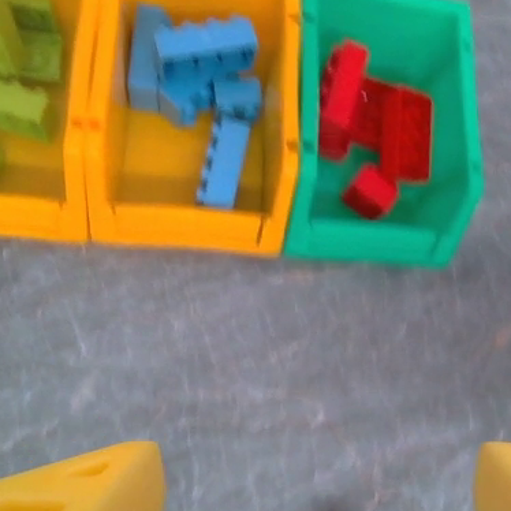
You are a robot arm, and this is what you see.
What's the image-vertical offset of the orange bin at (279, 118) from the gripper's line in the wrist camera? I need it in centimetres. 0.9 centimeters up
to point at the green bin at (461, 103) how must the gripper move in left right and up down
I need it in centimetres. 9.6 centimeters to the right, then 1.4 centimeters up
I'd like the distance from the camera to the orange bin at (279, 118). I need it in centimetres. 34.1 centimeters
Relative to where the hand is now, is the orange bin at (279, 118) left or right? left
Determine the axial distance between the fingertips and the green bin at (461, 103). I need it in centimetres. 30.6 centimeters
